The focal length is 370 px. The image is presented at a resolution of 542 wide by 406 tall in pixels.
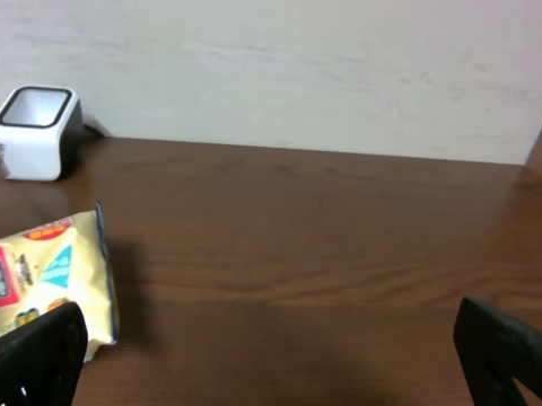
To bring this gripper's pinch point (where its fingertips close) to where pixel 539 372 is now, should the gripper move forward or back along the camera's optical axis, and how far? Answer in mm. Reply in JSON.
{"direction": "back", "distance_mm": 25}

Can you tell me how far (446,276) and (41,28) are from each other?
61.5 centimetres

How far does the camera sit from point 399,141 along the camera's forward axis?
0.646m

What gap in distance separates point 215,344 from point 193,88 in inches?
16.24

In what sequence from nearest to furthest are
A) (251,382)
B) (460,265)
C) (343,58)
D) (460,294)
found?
(251,382), (460,294), (460,265), (343,58)

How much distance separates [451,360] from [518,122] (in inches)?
20.96

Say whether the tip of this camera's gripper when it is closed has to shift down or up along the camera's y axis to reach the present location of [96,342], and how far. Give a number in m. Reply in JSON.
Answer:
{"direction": "down", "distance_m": 0.053}

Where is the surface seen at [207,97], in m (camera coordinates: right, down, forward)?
(-0.101, -0.167, 0.576)

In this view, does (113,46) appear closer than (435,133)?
Yes

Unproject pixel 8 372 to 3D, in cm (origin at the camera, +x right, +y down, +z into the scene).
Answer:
(-4.7, 3.1, 6.5)

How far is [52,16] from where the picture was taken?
1.639 ft

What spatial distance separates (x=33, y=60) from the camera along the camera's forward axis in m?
0.525

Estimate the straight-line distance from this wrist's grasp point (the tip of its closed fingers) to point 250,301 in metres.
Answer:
0.236

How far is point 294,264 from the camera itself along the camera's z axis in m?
0.373

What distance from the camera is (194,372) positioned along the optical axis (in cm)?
25.9

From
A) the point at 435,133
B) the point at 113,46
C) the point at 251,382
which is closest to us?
the point at 251,382

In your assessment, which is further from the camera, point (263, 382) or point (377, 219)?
point (377, 219)

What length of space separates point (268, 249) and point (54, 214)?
0.238m

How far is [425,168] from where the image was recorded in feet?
2.062

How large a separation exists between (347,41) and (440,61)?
6.23 inches

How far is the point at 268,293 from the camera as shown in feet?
1.098

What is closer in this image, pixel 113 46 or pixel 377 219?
pixel 377 219

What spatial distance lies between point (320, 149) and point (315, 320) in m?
0.382

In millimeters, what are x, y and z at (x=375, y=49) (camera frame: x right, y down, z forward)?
(160, -237, 564)

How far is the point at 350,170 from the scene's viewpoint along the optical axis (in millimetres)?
585

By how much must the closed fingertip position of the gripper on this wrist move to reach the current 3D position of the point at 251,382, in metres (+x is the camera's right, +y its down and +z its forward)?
(-0.012, 0.093, 0.163)

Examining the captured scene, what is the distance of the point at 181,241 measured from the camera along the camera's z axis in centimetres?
38.4
